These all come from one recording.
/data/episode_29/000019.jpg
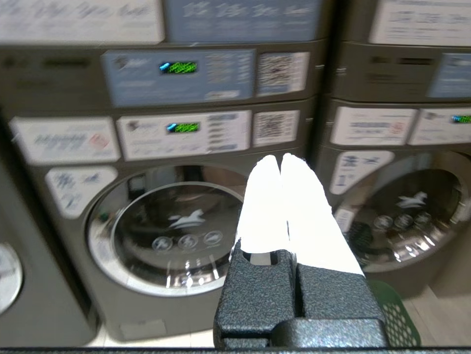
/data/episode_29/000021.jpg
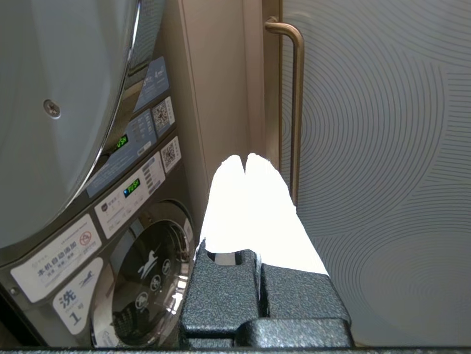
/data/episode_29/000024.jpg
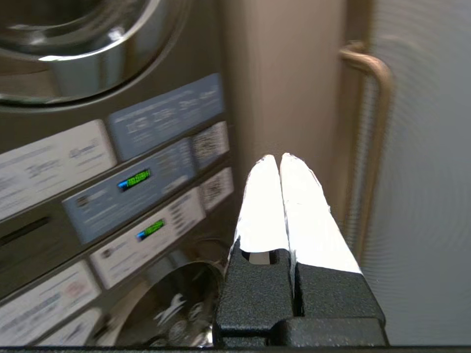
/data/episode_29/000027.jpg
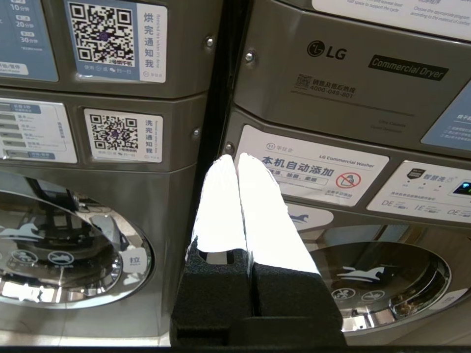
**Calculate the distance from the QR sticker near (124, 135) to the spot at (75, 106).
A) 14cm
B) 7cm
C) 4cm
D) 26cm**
B)

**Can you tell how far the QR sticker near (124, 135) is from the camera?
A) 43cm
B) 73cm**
A)

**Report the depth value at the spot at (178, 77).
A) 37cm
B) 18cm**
A)

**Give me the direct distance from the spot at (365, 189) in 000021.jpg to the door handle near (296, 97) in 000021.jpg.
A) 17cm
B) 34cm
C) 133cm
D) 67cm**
B)

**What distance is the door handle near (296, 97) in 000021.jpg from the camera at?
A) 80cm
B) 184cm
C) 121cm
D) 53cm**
A)

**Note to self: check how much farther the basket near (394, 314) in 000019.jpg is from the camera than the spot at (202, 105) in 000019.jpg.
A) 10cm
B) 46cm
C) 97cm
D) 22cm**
B)

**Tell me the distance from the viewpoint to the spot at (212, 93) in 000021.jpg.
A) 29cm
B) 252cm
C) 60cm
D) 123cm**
D)

